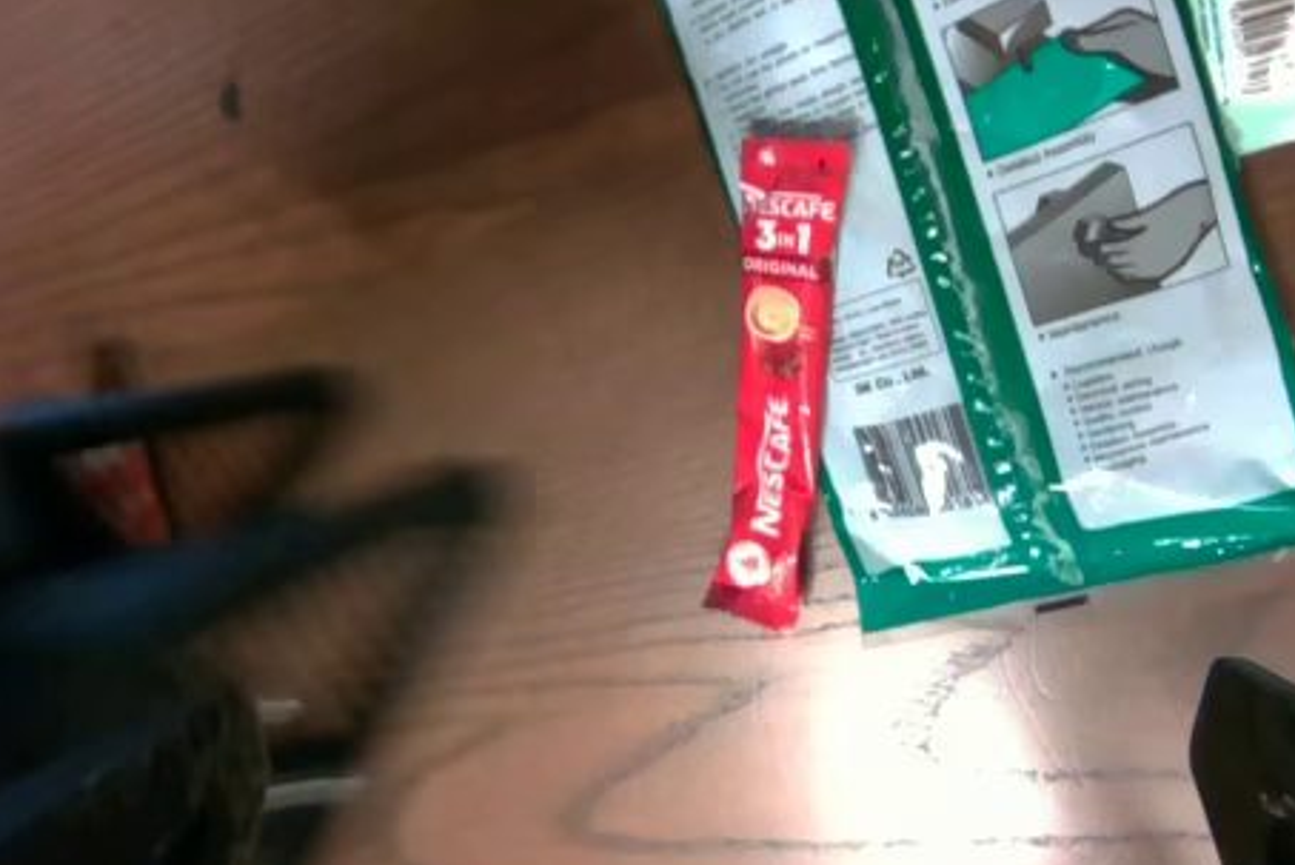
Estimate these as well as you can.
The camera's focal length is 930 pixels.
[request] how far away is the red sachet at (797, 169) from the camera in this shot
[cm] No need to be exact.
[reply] 27cm from the camera.
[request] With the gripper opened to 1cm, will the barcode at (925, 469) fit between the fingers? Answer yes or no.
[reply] No
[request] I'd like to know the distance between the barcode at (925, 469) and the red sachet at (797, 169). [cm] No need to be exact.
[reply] approx 10cm
